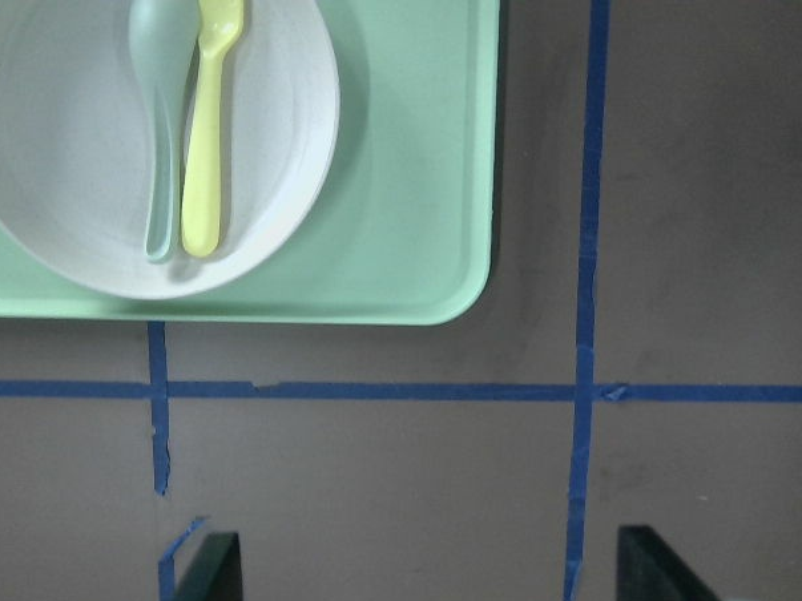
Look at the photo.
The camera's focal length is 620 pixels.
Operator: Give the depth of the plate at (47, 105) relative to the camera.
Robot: approx. 332 millimetres
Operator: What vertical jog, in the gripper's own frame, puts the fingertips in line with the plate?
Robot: 156 millimetres up
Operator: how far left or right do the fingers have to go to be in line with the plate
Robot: 193 millimetres to the left
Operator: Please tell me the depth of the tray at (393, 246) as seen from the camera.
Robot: approx. 342 millimetres
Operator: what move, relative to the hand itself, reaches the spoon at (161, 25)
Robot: 124 millimetres to the left / 191 millimetres up / 173 millimetres forward
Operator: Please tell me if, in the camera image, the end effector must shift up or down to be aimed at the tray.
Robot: up
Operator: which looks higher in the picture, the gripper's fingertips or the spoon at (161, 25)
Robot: the spoon at (161, 25)
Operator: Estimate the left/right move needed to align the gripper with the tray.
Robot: 6 millimetres to the left
